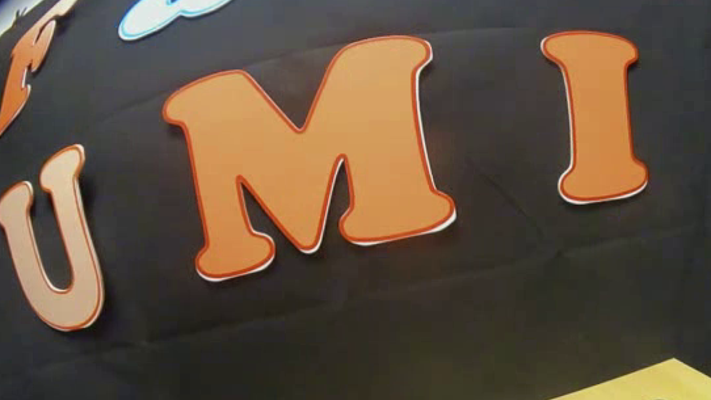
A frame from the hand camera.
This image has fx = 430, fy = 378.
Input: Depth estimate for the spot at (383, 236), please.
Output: 22.2 in.
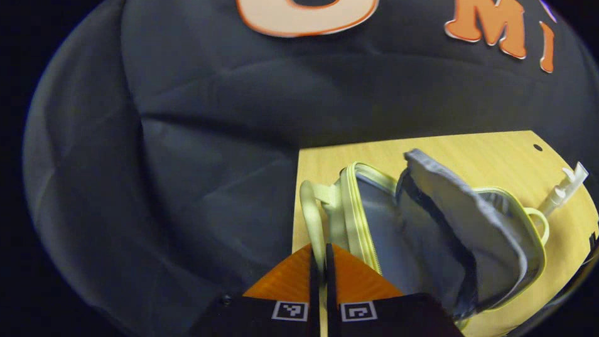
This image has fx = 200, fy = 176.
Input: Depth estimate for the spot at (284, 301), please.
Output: 2.6 in.
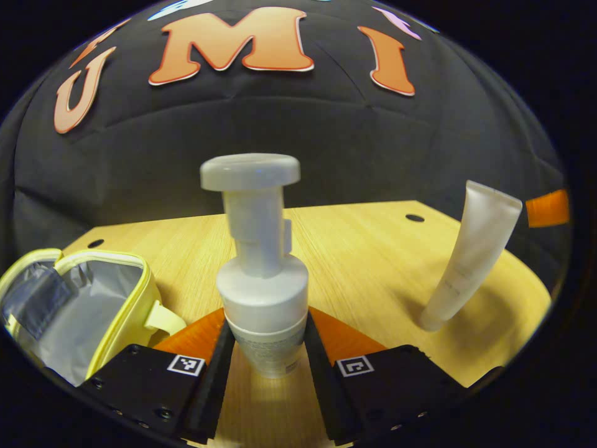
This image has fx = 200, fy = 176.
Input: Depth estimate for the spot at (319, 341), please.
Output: 3.7 in.
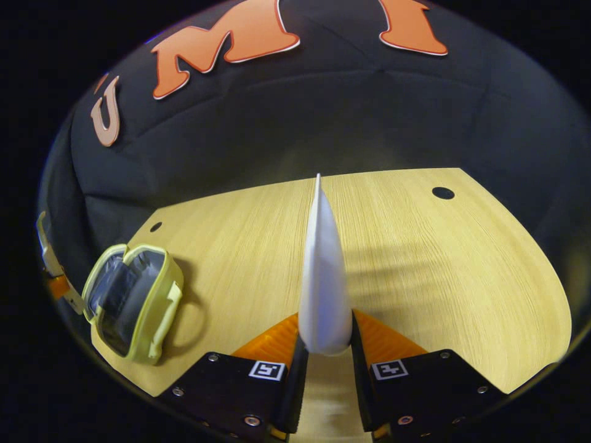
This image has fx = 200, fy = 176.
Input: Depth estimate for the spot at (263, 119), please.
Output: 15.7 in.
